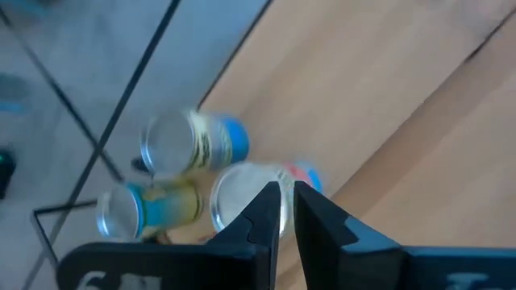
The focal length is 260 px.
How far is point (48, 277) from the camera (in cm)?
228.8
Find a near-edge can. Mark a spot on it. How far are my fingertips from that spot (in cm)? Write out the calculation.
Where the fingertips would meet: at (284, 193), depth ≈ 11.0 cm
Near-edge can: at (194, 141), depth ≈ 22.8 cm
Forward = object depth − fingertip depth = 22.8 − 11.0 = 11.8 cm
Right of the fingertips ≈ -6.7 cm
Down from the fingertips ≈ -2.4 cm
Total distance = √(forward² + right² + down²) = √(11.8² + (-6.7)² + (-2.4)²) = 13.8 cm
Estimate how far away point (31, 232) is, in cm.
244.0
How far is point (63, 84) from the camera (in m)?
2.207
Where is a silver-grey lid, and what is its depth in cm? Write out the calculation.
Pixel: (167, 134)
Opposite edges: (167, 113), (167, 174)
Size in pixels = 174 − 113 = 61 px
Physical size ≈ 5.6 cm
Distance = focal length × physical size ÷ size in pixels = 260 × 5.6 ÷ 61 = 23.9 cm
